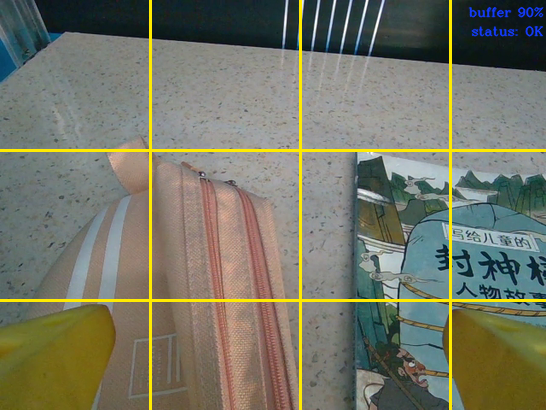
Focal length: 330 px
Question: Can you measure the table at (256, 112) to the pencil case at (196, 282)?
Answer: 8.1 inches

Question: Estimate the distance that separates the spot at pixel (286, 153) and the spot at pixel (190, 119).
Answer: 3.6 inches

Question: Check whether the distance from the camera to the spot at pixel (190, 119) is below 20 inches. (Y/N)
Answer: Y

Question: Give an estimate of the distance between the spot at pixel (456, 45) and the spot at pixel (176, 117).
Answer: 14.0 inches

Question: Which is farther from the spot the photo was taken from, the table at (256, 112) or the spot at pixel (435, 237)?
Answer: the table at (256, 112)

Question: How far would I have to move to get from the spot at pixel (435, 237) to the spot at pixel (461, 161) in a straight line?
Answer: 3.9 inches

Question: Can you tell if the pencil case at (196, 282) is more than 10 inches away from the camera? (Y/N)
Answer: N

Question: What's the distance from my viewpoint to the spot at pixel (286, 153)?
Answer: 10.4 inches

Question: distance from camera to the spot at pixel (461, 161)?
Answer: 10.7 inches

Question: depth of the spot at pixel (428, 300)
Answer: 7.0 inches

